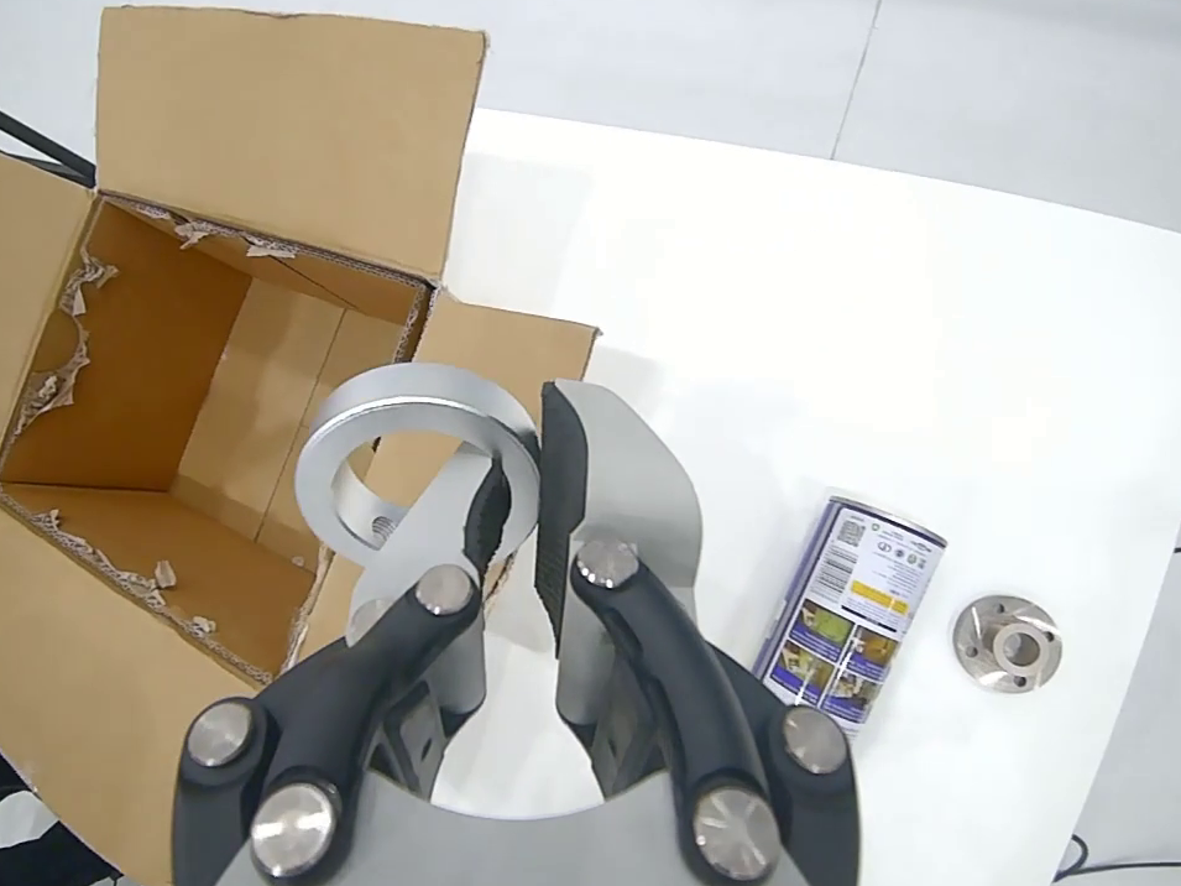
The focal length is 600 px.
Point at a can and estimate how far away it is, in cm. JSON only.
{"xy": [852, 613], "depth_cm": 32.1}
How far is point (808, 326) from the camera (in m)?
0.409
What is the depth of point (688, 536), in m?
0.090
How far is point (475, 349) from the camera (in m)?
0.300
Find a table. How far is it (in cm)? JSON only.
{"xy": [1001, 363], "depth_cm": 37.1}
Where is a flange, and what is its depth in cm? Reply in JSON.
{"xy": [1006, 645], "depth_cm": 33.9}
